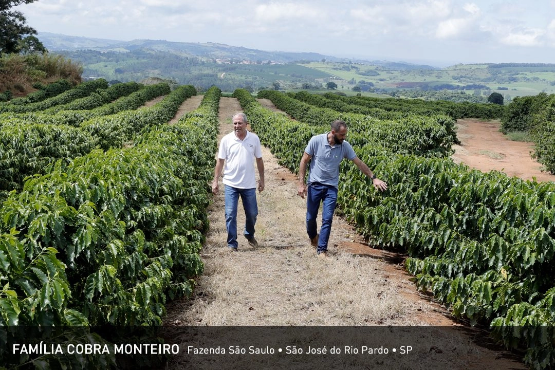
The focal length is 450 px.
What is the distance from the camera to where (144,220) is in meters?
5.12

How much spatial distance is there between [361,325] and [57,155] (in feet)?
28.7

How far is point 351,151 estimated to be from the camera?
677 centimetres

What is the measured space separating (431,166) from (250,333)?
3731mm

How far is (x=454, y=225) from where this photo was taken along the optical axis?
18.9 ft

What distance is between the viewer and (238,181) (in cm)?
682

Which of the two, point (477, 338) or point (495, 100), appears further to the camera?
point (495, 100)

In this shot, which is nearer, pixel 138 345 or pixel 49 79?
pixel 138 345

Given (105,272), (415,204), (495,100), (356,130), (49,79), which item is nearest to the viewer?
(105,272)

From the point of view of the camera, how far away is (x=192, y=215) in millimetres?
7027

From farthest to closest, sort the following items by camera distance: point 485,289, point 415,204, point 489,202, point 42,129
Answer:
point 42,129, point 415,204, point 489,202, point 485,289

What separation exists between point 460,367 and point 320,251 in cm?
296

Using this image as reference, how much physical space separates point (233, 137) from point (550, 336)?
4688 mm

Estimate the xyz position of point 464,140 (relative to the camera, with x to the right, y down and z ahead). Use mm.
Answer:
(11977, -2850, 28953)

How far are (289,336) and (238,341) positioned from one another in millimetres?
513

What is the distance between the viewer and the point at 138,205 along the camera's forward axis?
5191 mm

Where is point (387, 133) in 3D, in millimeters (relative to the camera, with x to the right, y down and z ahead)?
(3834, -1787, 15781)

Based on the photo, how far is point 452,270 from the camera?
5473mm

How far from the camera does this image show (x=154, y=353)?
3.91 meters

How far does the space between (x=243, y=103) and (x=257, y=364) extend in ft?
124

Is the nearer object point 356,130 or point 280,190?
point 280,190

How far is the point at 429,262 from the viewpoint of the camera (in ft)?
19.1

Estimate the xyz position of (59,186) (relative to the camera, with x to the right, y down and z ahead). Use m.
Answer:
(-2.02, 0.01, 4.19)
